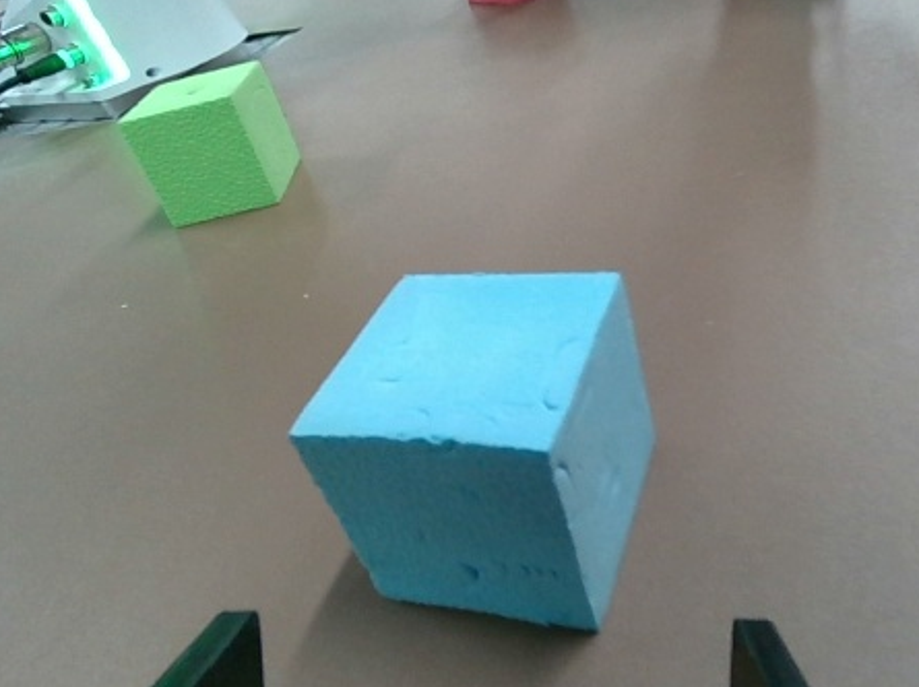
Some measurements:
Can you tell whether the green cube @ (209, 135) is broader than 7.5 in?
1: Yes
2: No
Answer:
2
